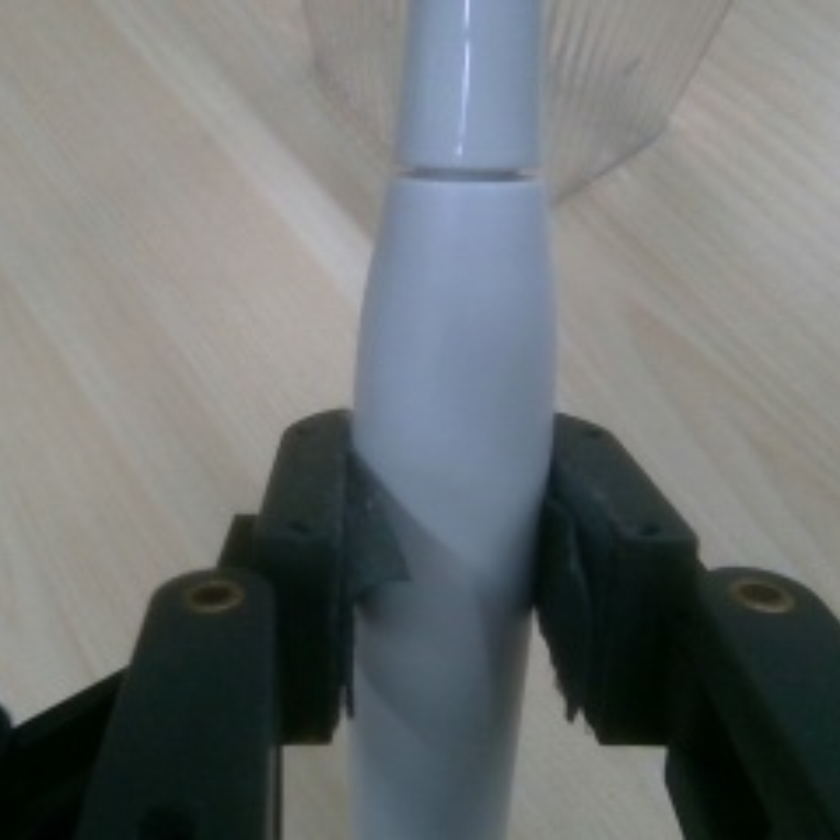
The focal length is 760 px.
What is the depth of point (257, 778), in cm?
5.0
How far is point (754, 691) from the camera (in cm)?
5.8
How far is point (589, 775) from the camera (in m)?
0.184
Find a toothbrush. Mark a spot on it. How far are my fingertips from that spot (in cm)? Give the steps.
Where the fingertips would meet: at (429, 464), depth ≈ 11.2 cm
Toothbrush: at (453, 421), depth ≈ 8.3 cm
Forward = object depth - fingertip depth = 8.3 - 11.2 = -2.9 cm
Right of the fingertips ≈ 0.0 cm
Down from the fingertips ≈ -0.6 cm
Total distance = √(forward² + right² + down²) = √((-2.9)² + 0.0² + (-0.6)²) = 3.0 cm
